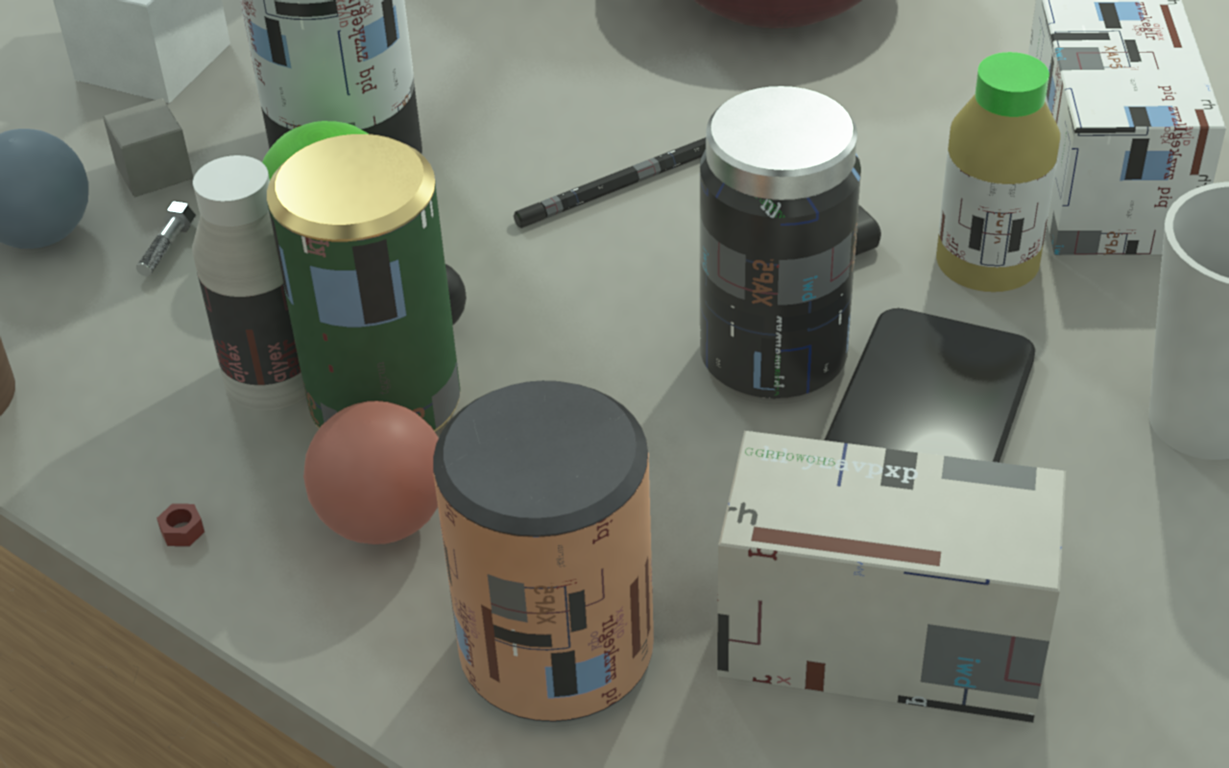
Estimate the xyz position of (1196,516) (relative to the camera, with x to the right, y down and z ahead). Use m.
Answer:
(0.234, 0.053, 0.760)

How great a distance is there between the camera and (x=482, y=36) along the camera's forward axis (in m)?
1.029

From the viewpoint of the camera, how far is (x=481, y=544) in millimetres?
633

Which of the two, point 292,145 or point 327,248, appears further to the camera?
point 292,145

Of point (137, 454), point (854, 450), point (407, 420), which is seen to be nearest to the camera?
point (854, 450)

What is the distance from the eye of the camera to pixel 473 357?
0.842 meters

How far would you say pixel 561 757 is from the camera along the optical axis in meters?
0.685

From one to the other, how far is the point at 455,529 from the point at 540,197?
31.8 cm

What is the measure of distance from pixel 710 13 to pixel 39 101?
0.363m

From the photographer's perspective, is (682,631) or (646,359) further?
(646,359)

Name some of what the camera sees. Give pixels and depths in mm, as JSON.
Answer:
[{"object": "box", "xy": [890, 574], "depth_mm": 649}]

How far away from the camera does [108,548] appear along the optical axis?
30.14 inches

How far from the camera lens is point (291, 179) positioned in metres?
0.740

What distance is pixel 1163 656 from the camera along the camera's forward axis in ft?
2.328

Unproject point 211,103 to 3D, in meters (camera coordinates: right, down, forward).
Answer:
(-0.212, -0.148, 0.992)

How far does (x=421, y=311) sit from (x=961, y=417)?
9.05 inches

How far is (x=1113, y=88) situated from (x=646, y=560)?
34.1 cm

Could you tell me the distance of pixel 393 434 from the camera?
2.398 ft
